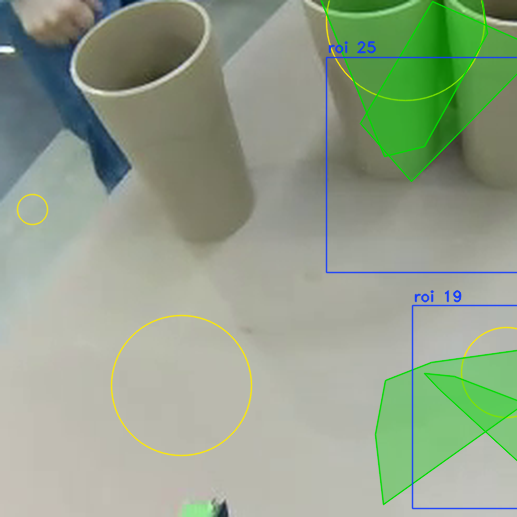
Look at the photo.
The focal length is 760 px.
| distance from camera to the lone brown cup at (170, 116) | 43 centimeters |
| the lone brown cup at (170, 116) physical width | 7 centimeters |
